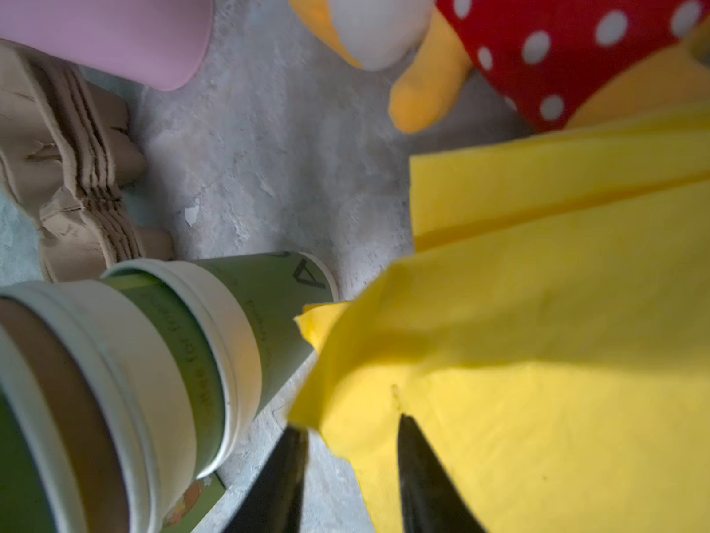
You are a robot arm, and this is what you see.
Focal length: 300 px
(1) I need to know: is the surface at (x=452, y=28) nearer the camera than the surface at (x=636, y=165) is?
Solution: no
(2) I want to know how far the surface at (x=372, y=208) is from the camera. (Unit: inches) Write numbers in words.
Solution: seven inches
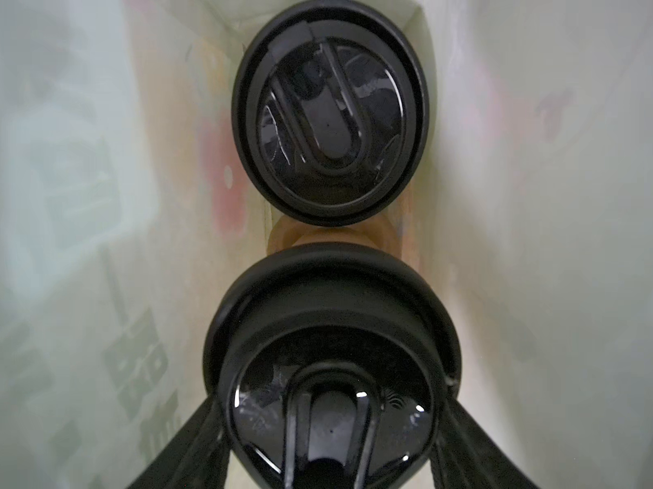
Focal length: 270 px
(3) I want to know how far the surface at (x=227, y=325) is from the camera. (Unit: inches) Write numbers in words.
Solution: three inches
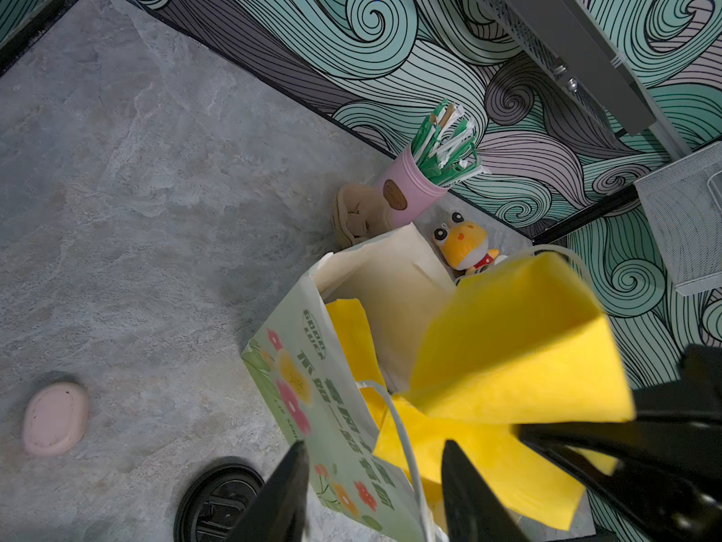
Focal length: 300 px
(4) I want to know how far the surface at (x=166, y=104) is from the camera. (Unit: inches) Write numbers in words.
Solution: nineteen inches
